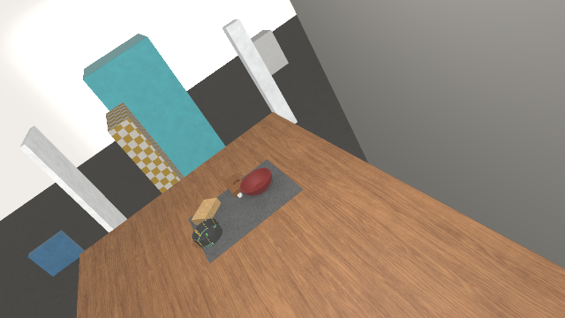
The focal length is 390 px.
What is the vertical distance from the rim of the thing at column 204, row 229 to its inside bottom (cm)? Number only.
2.6

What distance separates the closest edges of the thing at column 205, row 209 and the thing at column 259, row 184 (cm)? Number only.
8.9

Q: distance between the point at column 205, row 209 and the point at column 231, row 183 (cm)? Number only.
11.7

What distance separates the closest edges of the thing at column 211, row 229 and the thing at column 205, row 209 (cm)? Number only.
2.0

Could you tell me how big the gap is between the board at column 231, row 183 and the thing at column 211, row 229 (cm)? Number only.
10.7

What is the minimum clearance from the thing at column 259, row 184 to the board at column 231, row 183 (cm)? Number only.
0.9

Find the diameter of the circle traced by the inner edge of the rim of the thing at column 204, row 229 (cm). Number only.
7.5

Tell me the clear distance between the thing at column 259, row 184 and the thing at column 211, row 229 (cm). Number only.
10.6

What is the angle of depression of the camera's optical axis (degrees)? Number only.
30

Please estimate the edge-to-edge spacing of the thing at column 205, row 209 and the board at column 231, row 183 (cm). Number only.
4.3

